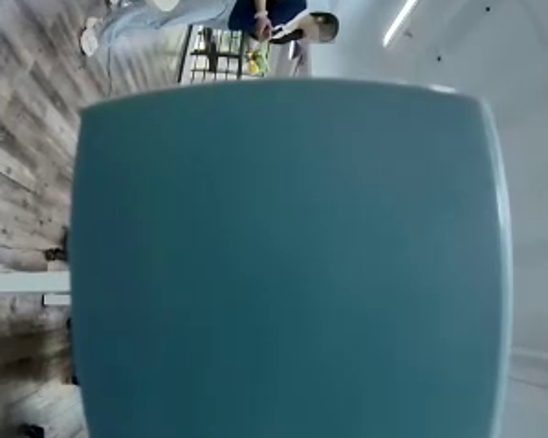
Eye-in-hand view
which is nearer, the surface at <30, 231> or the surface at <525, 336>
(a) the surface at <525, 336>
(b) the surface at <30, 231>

(b)

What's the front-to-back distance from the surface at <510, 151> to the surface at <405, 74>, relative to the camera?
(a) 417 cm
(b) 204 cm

(b)

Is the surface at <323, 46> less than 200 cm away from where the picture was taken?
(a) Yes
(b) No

(b)

